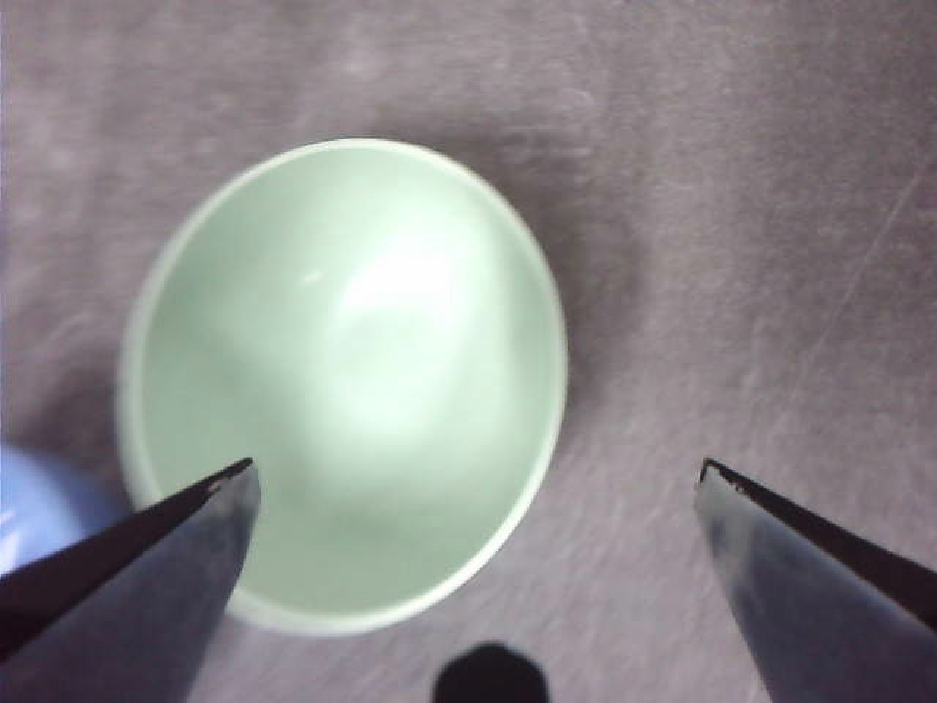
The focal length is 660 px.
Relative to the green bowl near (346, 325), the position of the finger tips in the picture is lower.
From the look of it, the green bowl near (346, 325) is 24.6 cm from the camera.
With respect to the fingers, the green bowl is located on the left.
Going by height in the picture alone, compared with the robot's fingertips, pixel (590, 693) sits lower.
